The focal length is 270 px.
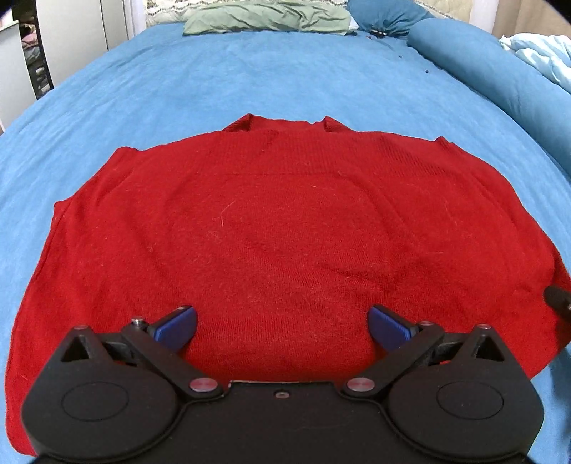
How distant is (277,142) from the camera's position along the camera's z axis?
0.722 feet

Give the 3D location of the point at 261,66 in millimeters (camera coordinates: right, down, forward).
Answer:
(-38, -313, 385)

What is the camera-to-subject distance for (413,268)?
150 millimetres

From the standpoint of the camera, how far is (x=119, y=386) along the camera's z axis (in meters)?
0.05

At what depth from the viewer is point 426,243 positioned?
16.2 centimetres

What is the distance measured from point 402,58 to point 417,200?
0.69 m

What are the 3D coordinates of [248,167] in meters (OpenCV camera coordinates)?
(-0.027, -0.060, 0.198)

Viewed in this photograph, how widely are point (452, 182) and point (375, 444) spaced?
237 millimetres

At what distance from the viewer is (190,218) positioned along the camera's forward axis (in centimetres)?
16.5

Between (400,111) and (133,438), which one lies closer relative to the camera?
(133,438)

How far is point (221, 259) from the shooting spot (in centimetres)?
14.8

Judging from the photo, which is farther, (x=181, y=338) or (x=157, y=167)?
(x=157, y=167)

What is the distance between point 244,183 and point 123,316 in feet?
0.40

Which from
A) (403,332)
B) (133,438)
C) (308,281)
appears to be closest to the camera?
(133,438)

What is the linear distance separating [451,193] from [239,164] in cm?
18.5

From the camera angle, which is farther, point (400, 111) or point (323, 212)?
point (400, 111)

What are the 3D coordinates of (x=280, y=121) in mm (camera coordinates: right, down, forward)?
(-3, -126, 248)

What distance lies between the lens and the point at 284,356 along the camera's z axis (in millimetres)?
120

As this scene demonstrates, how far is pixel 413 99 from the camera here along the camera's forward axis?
346mm

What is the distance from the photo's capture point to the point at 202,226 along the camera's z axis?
16.2 centimetres

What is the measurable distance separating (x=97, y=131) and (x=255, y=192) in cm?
23.9

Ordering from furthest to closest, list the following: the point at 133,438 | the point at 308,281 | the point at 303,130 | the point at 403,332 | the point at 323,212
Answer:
the point at 303,130, the point at 323,212, the point at 308,281, the point at 403,332, the point at 133,438

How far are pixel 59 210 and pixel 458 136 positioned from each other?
0.47 meters
